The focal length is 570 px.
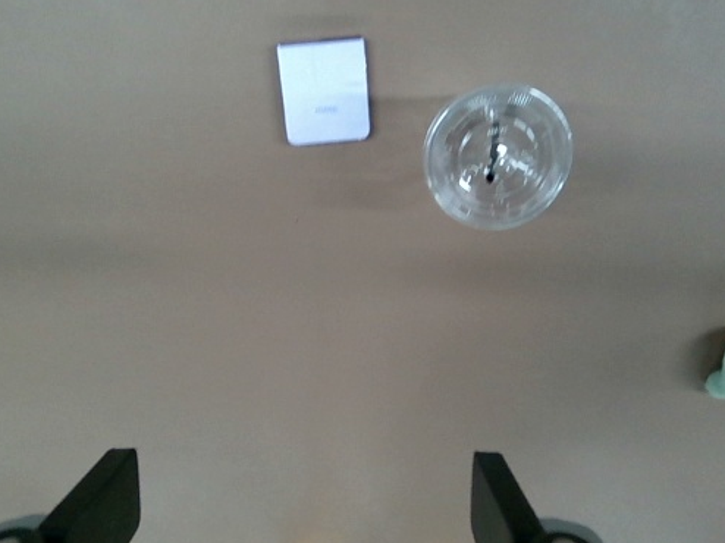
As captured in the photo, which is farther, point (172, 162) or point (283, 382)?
point (283, 382)

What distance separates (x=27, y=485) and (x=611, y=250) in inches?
28.42

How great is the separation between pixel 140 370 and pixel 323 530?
0.990ft

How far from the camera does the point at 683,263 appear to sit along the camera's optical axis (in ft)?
1.859

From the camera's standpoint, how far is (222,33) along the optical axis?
485mm

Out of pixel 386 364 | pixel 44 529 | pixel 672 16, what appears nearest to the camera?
pixel 44 529

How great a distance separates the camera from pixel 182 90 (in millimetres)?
504

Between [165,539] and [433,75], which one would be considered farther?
[165,539]

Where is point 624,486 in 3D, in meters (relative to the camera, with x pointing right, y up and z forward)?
(0.307, -0.252, 0.675)

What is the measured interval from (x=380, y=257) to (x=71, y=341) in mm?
347

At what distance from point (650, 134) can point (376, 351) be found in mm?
337

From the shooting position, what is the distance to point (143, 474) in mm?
675

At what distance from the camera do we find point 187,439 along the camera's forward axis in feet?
2.146

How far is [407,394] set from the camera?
62.8cm

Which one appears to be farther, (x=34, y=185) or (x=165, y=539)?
(x=165, y=539)

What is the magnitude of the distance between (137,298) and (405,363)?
0.290 metres

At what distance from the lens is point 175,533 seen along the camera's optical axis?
712 millimetres

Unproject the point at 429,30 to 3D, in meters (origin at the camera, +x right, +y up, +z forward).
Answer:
(0.057, 0.208, 0.485)

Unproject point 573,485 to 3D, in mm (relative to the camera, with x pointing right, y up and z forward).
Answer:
(247, -251, 675)

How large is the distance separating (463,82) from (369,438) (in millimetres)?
396

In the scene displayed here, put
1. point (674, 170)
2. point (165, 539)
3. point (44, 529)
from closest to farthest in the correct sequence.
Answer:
point (44, 529)
point (674, 170)
point (165, 539)

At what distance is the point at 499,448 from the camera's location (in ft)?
2.150

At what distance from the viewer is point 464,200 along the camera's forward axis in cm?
39.6
